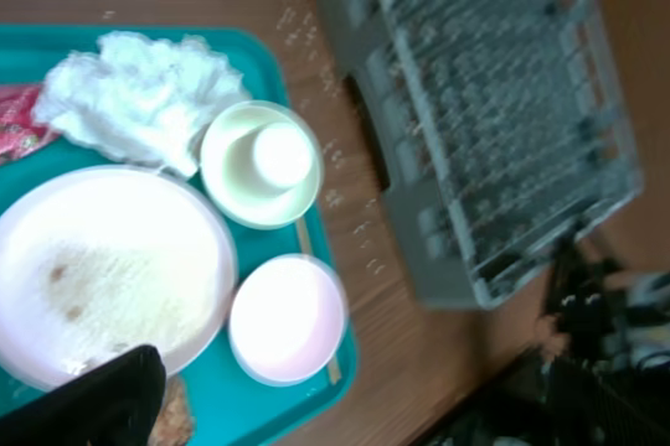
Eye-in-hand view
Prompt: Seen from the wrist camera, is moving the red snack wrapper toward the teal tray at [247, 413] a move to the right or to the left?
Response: right

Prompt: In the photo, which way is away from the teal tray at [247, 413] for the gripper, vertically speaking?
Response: up

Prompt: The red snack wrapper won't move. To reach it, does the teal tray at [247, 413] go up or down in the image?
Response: up

